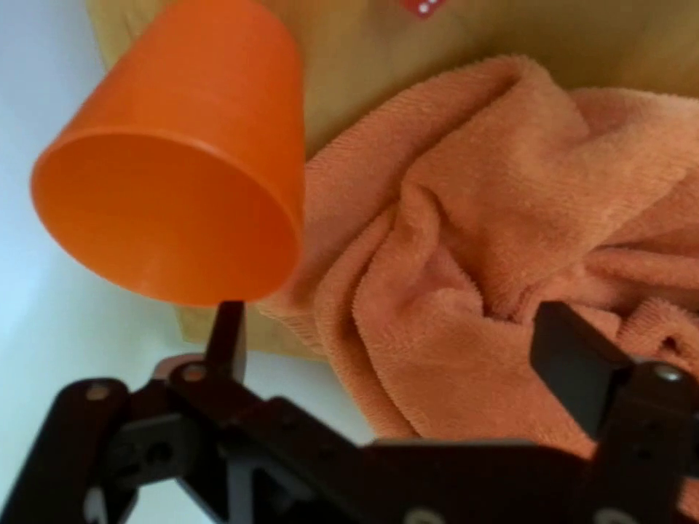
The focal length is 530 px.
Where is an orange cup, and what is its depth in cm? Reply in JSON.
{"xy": [167, 180], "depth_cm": 19.1}
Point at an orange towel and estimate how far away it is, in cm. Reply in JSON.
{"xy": [510, 193], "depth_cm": 18.0}
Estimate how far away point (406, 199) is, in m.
0.215
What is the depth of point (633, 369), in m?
0.120
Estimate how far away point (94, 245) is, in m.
0.172
